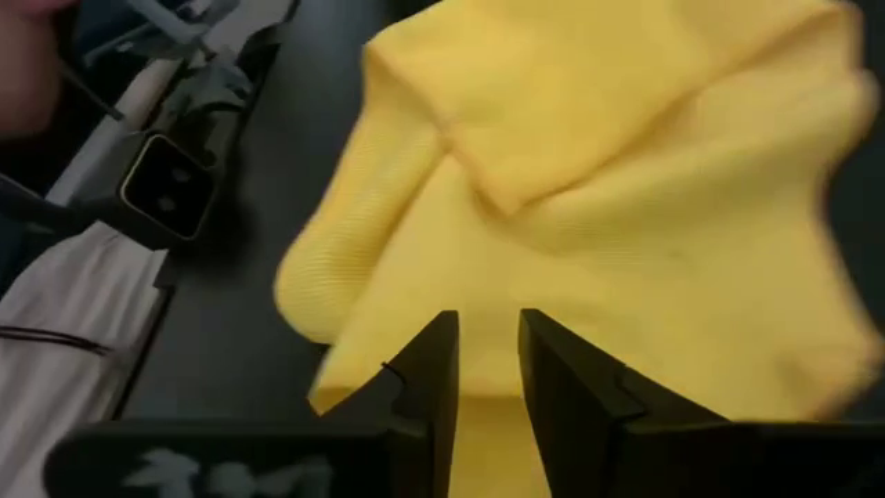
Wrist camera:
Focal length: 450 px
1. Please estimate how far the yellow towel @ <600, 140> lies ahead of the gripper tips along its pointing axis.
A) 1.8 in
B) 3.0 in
B)
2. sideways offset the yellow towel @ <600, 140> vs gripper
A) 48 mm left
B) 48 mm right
B)
